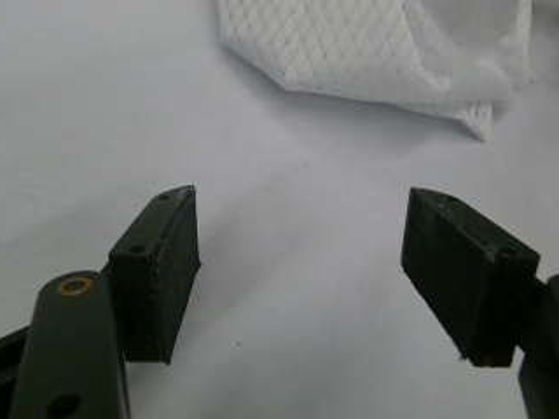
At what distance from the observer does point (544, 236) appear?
0.185 m

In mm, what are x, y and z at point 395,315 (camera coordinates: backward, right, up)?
(-142, 43, -39)

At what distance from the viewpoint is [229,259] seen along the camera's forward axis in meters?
0.131

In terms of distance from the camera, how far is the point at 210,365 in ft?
0.378

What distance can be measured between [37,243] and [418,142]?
16.4cm

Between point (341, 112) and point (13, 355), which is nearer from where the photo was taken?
point (13, 355)

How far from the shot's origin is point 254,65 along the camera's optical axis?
0.171 m

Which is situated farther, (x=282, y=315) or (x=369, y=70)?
(x=369, y=70)

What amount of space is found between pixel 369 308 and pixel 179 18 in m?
0.148

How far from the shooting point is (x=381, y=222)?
158 mm

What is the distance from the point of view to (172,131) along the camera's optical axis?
0.144 m

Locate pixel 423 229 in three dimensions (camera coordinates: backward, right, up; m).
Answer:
(-0.095, 0.035, -0.005)

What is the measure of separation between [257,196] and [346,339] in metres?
0.061

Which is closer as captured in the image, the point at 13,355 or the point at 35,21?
the point at 13,355

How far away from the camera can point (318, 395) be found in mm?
122

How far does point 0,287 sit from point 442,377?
14.9 cm

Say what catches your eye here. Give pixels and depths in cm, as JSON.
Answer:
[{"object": "bag", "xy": [381, 53], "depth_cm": 15.6}]

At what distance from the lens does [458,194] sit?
17.9 centimetres
